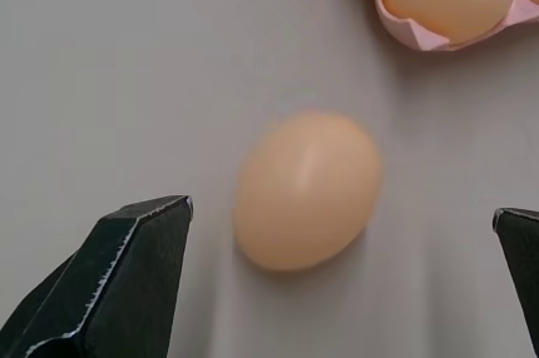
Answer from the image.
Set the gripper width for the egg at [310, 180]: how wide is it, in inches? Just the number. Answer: 1.8
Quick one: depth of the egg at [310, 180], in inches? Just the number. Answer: 4.9
